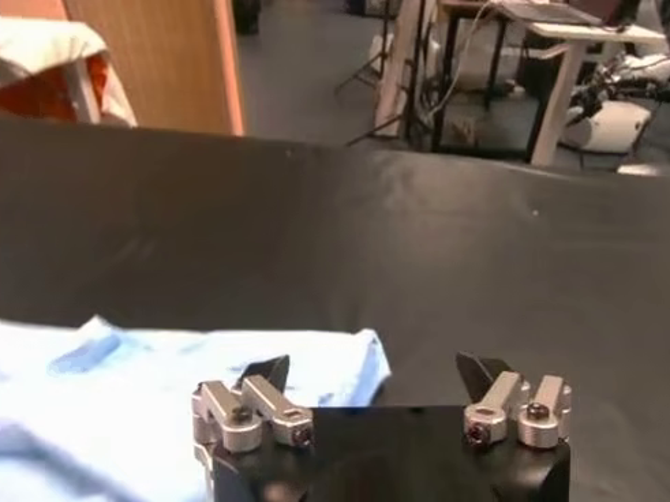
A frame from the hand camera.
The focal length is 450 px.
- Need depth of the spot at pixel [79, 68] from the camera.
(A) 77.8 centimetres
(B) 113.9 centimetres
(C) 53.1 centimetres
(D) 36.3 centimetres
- B
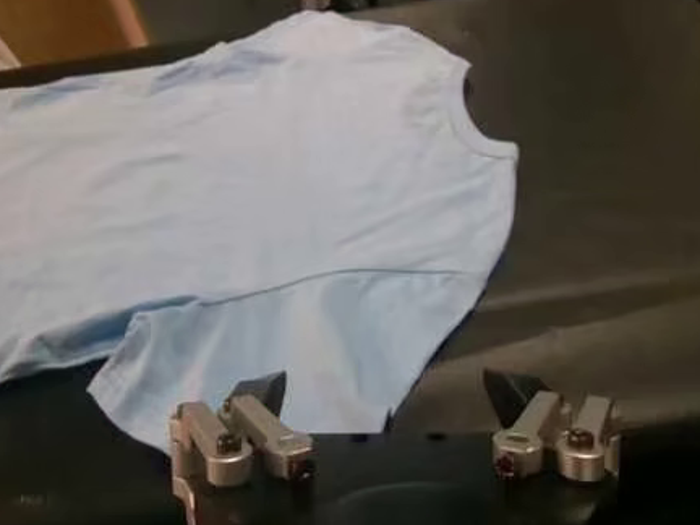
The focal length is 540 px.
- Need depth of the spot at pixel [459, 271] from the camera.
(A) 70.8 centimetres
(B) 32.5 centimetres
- B
